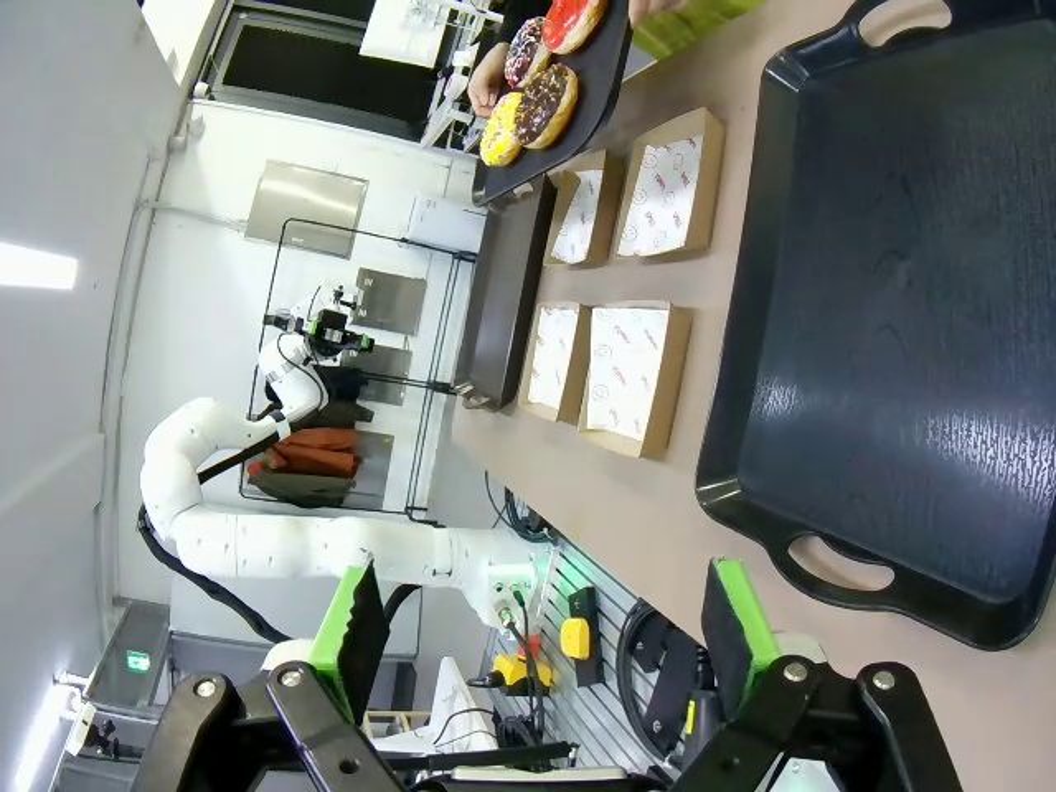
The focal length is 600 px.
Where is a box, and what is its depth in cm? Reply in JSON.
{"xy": [650, 411], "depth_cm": 53.4}
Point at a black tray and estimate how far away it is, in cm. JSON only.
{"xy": [881, 424], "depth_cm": 32.7}
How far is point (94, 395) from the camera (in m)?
2.867
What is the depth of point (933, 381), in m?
0.295
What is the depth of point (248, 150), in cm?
349.9
